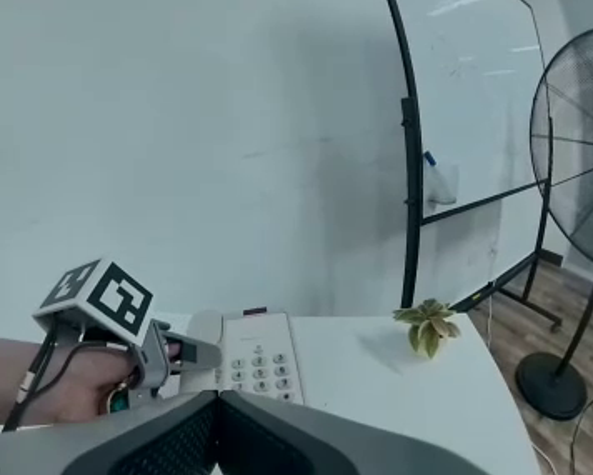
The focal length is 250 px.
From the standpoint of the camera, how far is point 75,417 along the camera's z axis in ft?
0.366

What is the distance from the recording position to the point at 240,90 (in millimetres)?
696

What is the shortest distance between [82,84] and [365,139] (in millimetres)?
922

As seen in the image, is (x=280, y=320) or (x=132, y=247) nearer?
(x=280, y=320)

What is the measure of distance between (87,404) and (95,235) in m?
0.654

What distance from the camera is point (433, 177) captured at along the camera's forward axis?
65.8cm

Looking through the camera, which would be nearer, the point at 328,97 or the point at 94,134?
the point at 94,134

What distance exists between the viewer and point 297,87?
769 millimetres

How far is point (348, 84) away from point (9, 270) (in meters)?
1.307

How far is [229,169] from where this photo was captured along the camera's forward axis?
73.6cm

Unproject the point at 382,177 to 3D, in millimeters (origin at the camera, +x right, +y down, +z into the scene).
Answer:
(332, -230, 992)

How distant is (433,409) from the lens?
28.0 cm

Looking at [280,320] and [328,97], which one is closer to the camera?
[280,320]

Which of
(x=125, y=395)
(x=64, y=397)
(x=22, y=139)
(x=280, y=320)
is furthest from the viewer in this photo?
(x=22, y=139)

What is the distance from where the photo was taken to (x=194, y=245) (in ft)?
2.429

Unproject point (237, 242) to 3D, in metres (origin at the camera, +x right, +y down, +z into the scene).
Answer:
(-0.190, 0.014, 0.804)

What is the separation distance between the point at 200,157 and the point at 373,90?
0.668 m

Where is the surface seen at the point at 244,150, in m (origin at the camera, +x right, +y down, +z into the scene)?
(-0.150, -0.266, 0.744)

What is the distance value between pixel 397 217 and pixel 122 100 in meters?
1.067

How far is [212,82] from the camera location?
65.4 centimetres

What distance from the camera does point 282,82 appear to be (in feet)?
2.442

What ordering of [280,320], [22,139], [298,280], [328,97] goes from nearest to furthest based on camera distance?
[280,320]
[22,139]
[328,97]
[298,280]

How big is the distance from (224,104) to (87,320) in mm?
717
